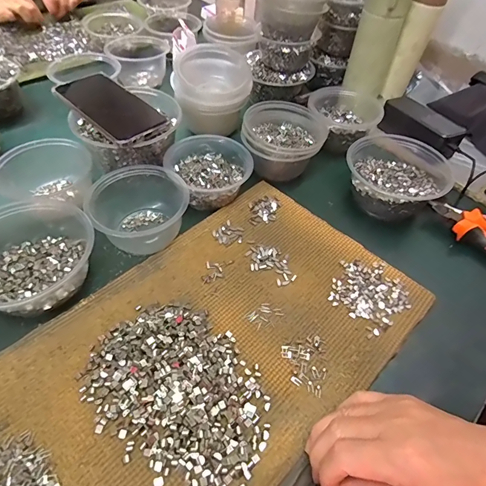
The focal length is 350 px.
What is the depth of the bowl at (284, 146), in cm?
51.8
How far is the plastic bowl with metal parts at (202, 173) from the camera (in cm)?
48.4
